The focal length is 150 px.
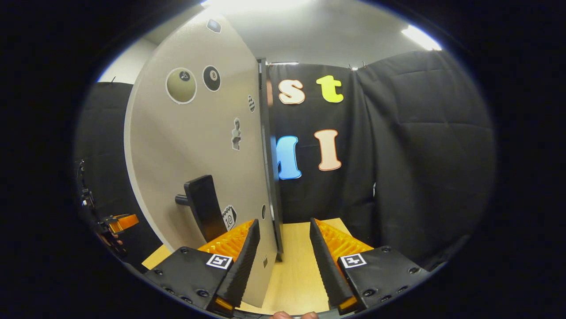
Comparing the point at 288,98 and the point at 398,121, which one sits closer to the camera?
the point at 398,121

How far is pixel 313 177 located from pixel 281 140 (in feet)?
0.385

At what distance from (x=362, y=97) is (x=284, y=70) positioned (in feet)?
0.706

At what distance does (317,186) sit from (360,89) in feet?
1.036

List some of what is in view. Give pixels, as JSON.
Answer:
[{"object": "table", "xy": [301, 274]}, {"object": "black handle", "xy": [203, 205]}]

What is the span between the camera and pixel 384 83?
0.214 meters

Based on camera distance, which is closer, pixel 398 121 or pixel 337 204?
pixel 398 121

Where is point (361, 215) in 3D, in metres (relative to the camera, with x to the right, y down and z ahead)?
(0.194, 0.148, 0.295)

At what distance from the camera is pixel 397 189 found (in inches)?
8.68

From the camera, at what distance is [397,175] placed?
222 millimetres

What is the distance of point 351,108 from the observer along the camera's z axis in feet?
0.989

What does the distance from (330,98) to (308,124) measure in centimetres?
10.1

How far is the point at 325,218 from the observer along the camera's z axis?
323 millimetres

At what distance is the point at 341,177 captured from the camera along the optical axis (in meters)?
0.312

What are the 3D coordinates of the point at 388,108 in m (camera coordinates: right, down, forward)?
(0.230, -0.135, 0.225)

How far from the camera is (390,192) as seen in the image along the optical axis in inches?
9.21

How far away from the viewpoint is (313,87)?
29.5 cm
